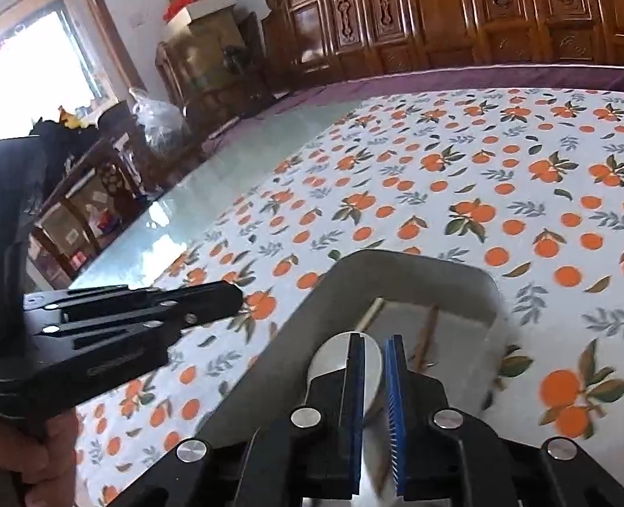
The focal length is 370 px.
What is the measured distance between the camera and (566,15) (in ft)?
2.465

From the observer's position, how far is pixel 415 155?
45.0cm

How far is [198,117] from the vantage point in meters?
1.704

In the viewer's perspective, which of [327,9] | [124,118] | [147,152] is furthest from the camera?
[147,152]

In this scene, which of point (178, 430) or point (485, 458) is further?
point (178, 430)

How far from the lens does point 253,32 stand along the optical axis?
183.3 cm

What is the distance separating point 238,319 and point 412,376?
0.903ft

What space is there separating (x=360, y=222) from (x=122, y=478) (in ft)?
1.157

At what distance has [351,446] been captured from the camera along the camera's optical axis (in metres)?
0.074

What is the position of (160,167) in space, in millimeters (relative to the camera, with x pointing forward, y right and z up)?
(1710, -778, 429)

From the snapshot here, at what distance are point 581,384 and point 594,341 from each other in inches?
1.29

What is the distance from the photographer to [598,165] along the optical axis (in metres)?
0.286

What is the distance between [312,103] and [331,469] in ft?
4.902

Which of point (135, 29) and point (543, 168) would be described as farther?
point (135, 29)

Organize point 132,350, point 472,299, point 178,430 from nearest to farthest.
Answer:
point 132,350 < point 472,299 < point 178,430

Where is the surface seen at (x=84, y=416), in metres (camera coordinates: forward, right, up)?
(0.340, -0.277, -0.185)

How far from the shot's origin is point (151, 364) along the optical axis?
0.141m

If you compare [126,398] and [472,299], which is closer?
[472,299]

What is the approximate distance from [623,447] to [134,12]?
261.7cm

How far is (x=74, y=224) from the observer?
1.387 meters

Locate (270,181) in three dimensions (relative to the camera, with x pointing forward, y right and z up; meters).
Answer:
(0.590, -0.070, 0.116)

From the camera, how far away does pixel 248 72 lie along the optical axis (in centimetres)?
174.1

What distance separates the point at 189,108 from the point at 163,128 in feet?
0.647
